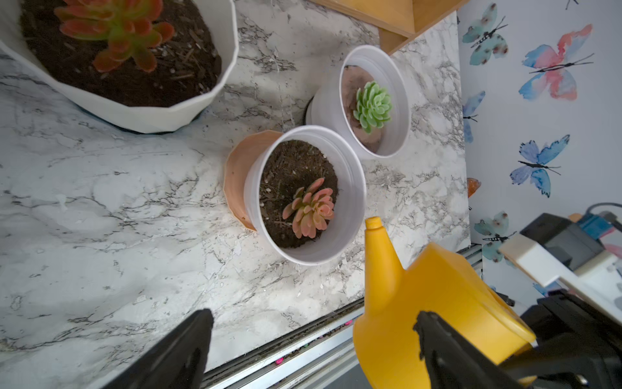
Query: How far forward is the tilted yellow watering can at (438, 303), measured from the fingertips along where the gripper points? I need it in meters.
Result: Still 0.059 m.
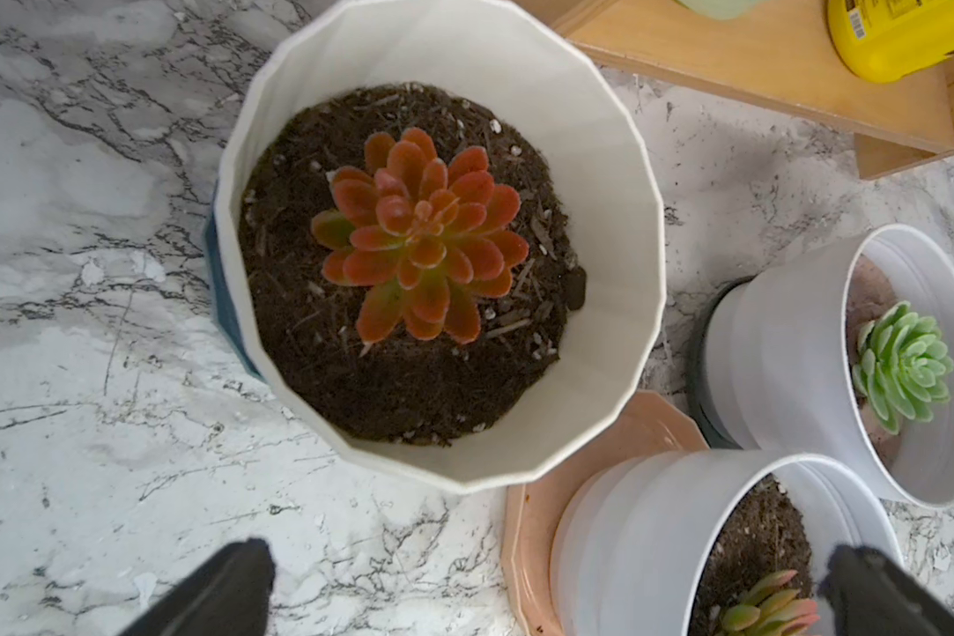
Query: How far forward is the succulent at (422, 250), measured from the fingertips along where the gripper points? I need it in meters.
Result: Still 0.095 m.
